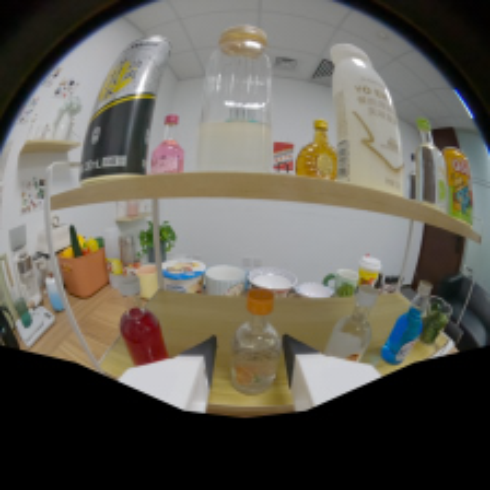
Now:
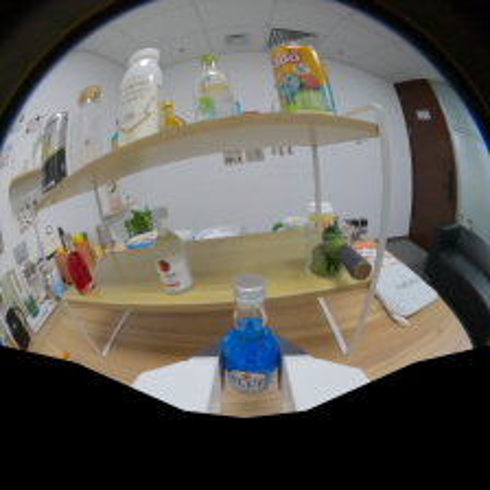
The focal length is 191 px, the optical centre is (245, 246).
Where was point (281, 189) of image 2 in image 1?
[302, 228]
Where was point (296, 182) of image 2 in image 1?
[317, 223]
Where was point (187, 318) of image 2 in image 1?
hidden
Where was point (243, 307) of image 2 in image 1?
moved
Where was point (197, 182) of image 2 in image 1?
[220, 206]
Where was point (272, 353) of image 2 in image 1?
on the gripper
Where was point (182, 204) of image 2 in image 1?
[199, 225]
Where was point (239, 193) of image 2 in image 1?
[260, 225]
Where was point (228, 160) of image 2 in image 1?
hidden
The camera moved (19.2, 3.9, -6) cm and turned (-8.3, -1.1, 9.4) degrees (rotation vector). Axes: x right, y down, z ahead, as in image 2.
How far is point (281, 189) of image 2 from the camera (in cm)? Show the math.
In image 1: (302, 228)
Lens distortion: small
With the camera's turn undone = (302, 228) rotated by (8.3, 1.1, -9.4) degrees = (302, 190)
Disparity in x = 302 − 281 = 21 px
Pixels from centre = 302 − 245 = 57 px
Depth = (focal length × move right − pixels from centre × move ahead) ÷ disparity = (191 × 19.2 − 57 × (-6)) ÷ 21 = (3667.2 − (-342)) ÷ 21 = 4009.2 ÷ 21 = 190.9 cm
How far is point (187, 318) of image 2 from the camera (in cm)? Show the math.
In image 1: hidden, so can't triangulate
Estimated depth ≈ 39.1 cm
